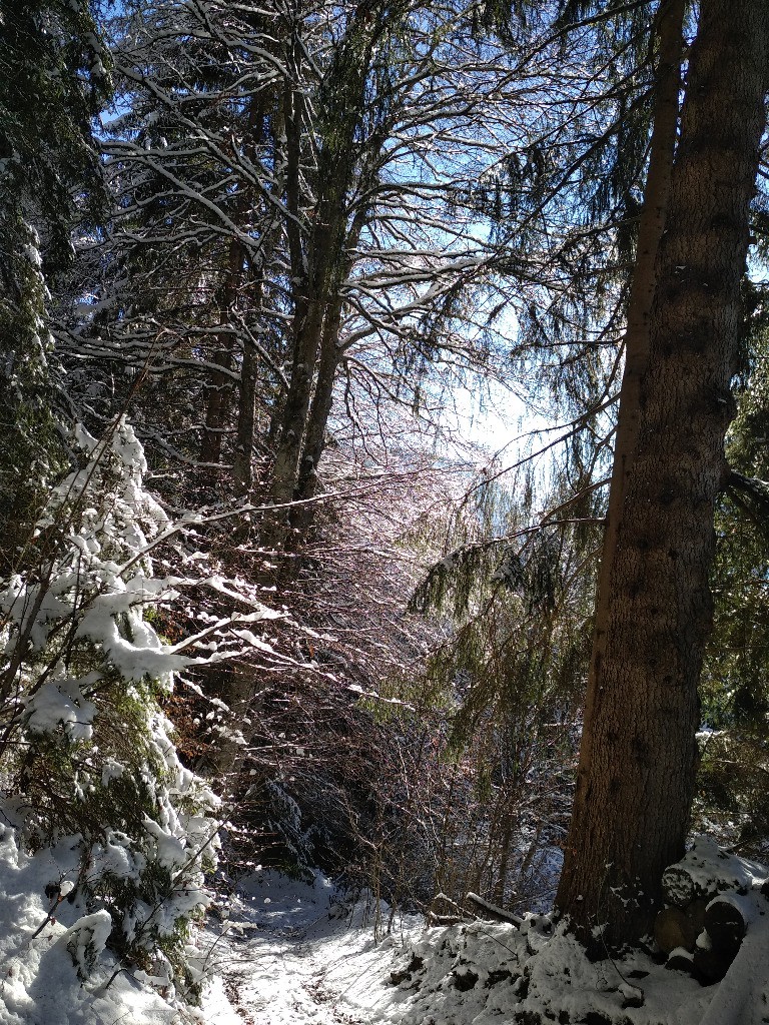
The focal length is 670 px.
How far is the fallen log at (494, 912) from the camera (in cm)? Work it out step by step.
Opposite edges: (466, 895), (522, 924)
True size ≈ 39.3 cm
Apparent size = √((522 - 466)² + (924 - 895)²) = 63 px
Distance from the camera = focal length × true size / apparent size = 670 × 39.3 / 63 = 418.0 cm
